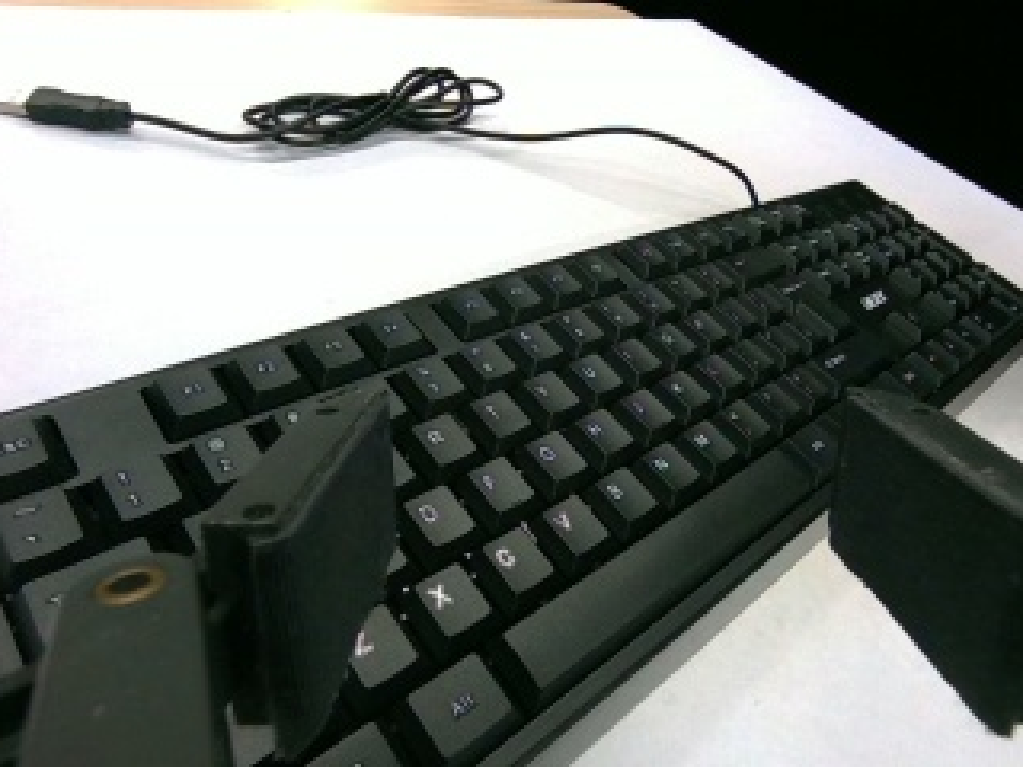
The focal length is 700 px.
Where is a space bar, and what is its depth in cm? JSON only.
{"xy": [567, 637], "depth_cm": 15.5}
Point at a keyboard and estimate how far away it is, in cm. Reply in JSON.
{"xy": [618, 378], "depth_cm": 21.7}
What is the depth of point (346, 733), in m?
0.133
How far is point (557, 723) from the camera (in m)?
0.144
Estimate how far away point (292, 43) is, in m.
0.383
